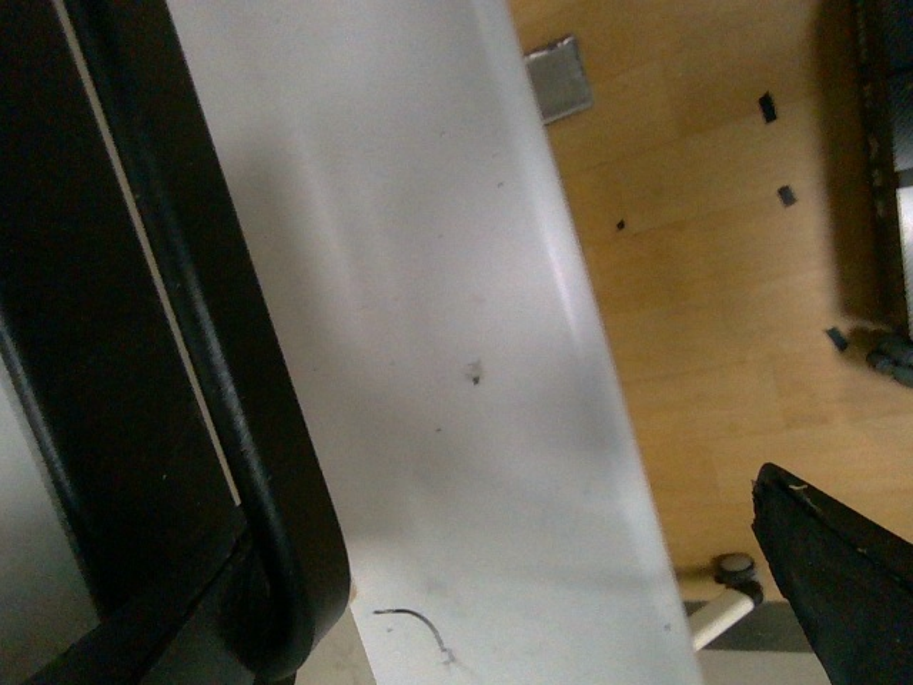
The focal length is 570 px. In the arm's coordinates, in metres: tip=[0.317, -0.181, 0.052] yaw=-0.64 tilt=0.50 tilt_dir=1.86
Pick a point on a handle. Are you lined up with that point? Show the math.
Handle: at (273, 572)
Where the gripper would land: (684, 251)
Offset right in the picture: about -0.025 m
Offset up in the picture: about -0.007 m
Picture right, in the arm's axes = (cos(yaw), sin(yaw)) = (cos(-0.64), sin(-0.64)) = (0.802, -0.597)
Picture up, in the arm's axes = (-sin(yaw), cos(yaw)) = (0.597, 0.802)
Move = offset right * picture right + offset up * picture up = -0.025 * (0.802, -0.597) + (-0.007) * (0.597, 0.802) = (-0.024, 0.009) m
Goal = tip + move = (0.317, -0.181) + (-0.024, 0.009) = (0.293, -0.172) m
Length of the move = sqrt((-0.024)^2 + 0.009^2) = 0.026 m
Lined up (within 0.02 m)? 0.026 >= 0.02, so no
